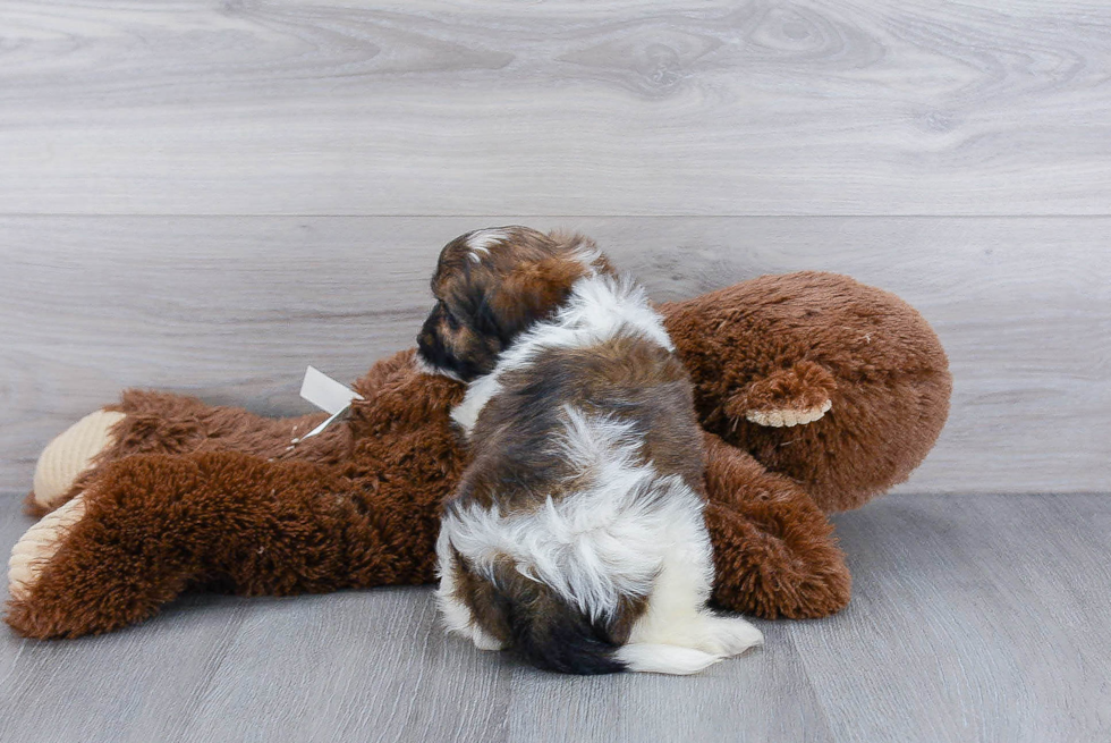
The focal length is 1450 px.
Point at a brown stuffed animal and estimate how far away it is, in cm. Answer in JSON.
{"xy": [400, 456], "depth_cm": 84.7}
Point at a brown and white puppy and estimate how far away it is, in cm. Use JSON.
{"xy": [571, 465], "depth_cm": 75.0}
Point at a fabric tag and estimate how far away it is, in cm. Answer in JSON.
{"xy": [325, 398], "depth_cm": 91.5}
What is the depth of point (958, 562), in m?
0.895
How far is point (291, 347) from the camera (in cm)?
96.0
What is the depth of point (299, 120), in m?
0.919
